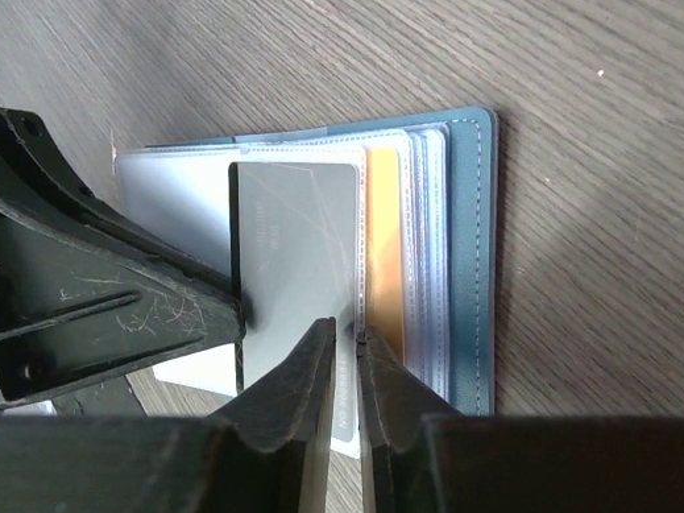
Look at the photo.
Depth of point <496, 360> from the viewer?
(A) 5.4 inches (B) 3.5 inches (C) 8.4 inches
A
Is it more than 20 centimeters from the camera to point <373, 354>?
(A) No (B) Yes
A
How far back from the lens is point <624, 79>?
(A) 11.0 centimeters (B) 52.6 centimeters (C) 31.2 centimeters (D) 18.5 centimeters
A
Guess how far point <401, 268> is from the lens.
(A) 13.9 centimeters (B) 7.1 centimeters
A
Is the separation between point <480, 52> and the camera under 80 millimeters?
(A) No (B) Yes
A
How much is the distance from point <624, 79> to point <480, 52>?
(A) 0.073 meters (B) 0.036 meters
B
